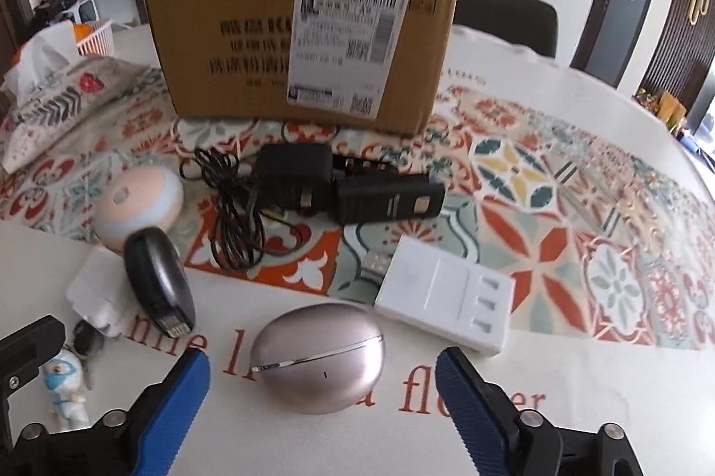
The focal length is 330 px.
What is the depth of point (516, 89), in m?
0.338
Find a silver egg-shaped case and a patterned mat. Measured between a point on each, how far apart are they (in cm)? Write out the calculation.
Silver egg-shaped case: at (317, 365), depth ≈ 13.8 cm
Patterned mat: at (582, 227), depth ≈ 21.3 cm
Difference in the image plane ≈ 23.8 cm
Depth difference = 21.3 − 13.8 = 7.5 cm
Straight-line distance = √(difference in the image plane² + depth difference²) = √(23.8² + 7.5²) = 25.0 cm
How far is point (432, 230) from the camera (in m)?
0.209
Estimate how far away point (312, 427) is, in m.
0.148
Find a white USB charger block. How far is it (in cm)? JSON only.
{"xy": [447, 296], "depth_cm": 16.6}
